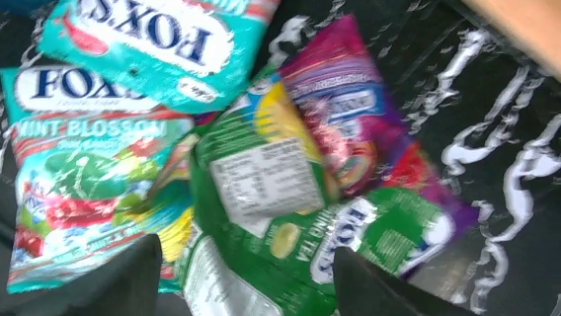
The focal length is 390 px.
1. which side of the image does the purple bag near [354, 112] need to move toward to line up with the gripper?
left
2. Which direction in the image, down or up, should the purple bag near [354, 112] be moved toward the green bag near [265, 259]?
down
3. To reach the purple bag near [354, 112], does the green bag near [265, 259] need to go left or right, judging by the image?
right
